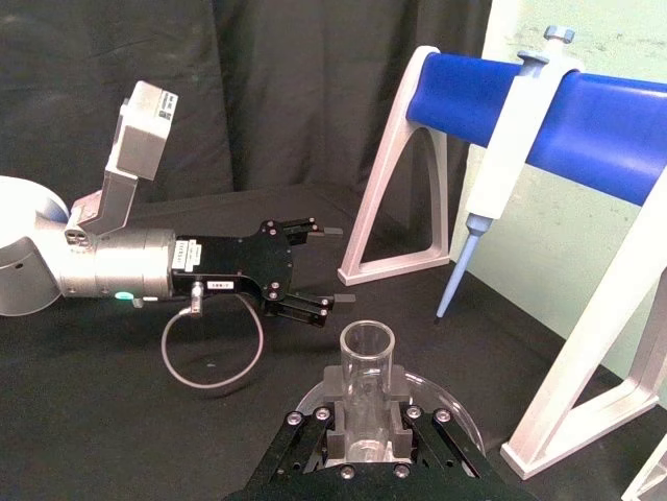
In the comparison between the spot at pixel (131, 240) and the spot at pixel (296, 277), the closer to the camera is the spot at pixel (131, 240).
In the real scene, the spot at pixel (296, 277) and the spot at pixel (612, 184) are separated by 35.6cm, point to point.
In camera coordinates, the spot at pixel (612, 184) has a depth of 26.2cm.
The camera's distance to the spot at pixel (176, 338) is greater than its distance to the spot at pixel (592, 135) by 14.1cm.
